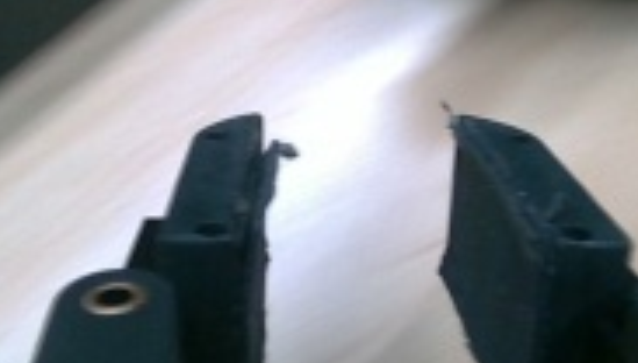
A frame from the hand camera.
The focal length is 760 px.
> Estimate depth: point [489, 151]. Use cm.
9.3 centimetres
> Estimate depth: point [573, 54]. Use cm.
16.8 centimetres
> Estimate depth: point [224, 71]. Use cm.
17.1 centimetres
